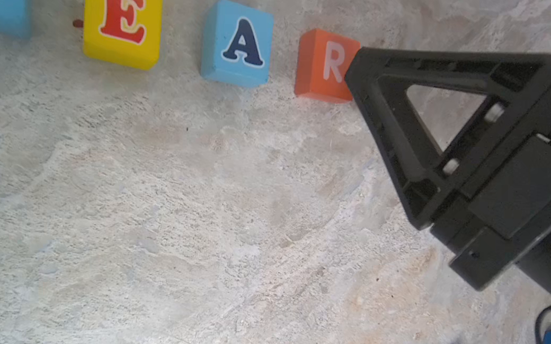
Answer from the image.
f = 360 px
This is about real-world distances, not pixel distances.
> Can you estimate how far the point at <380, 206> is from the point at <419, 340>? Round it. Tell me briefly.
They're about 5 inches apart.
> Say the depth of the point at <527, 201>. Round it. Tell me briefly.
I'd say 5 inches.
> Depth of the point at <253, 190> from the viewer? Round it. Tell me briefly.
Close to 8 inches.
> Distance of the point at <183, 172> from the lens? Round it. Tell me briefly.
Roughly 7 inches from the viewpoint.
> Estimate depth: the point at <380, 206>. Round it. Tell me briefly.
It's roughly 10 inches from the lens.
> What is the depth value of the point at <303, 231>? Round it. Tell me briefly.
It's 9 inches away.
